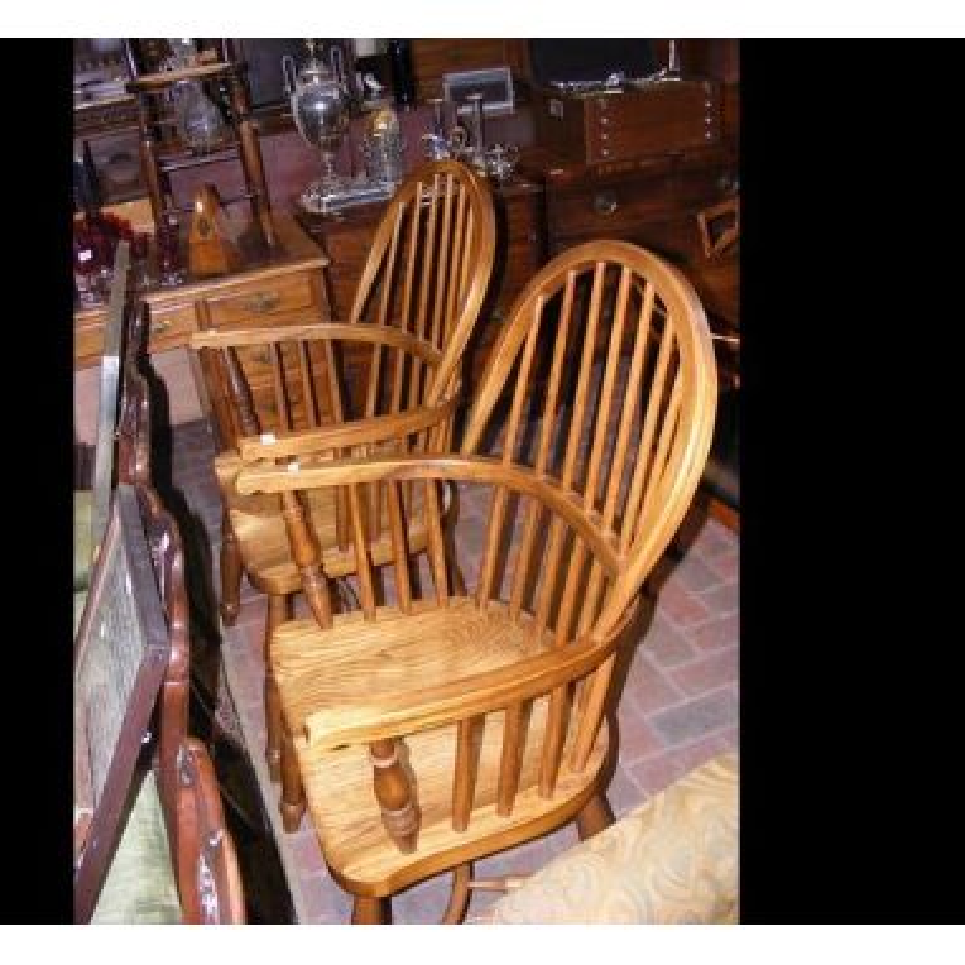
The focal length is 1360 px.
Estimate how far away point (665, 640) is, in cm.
235.4
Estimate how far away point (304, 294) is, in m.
2.47
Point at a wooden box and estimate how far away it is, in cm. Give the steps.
Pixel: (630, 122)
Opposite edges: (536, 127), (721, 114)
Apparent size = √((721 − 536)² + (127 − 114)²) = 185 px
Real size ≈ 39.4 cm
Distance = focal length × real size / apparent size = 1360 × 39.4 / 185 = 289.6 cm
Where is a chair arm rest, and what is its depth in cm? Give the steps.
Pixel: (438, 473)
Opposite edges: (246, 468), (615, 544)
Apparent size = √((615 − 246)² + (544 − 468)²) = 377 px
Real size ≈ 45.3 cm
Distance = focal length × real size / apparent size = 1360 × 45.3 / 377 = 163.4 cm
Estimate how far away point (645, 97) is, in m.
2.87
